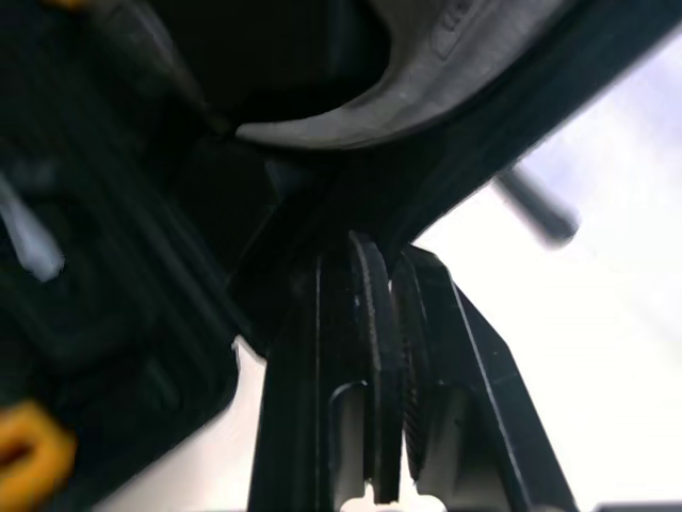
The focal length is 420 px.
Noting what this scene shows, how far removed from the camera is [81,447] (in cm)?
11.0

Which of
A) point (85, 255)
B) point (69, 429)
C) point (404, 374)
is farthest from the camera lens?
point (85, 255)

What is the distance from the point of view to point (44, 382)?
0.367 ft

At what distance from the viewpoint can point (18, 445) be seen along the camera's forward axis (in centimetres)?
9.8

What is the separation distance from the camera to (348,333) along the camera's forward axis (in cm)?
6.4

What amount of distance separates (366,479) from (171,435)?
0.086 m

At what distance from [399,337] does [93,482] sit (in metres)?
0.099

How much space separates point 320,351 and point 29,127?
0.154m

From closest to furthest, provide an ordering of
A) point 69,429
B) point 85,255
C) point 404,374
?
point 404,374 → point 69,429 → point 85,255

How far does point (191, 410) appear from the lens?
0.133 m

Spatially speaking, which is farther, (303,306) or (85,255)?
(85,255)

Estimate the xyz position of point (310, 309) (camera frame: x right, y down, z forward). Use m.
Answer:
(-0.005, 0.008, 0.067)

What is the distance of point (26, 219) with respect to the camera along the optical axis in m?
0.134

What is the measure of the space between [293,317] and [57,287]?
0.100 metres

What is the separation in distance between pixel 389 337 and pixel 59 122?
0.160m

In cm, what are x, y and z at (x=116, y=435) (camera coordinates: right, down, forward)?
(-6.4, 5.0, 11.8)

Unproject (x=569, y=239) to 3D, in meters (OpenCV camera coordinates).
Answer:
(0.223, -0.019, 0.410)

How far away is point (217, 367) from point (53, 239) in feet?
0.222

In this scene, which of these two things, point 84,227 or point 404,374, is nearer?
point 404,374

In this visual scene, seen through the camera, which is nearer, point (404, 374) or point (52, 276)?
point (404, 374)

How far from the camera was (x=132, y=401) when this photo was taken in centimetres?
12.7

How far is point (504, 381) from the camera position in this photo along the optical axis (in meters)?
0.061

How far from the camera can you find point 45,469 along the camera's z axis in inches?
3.96
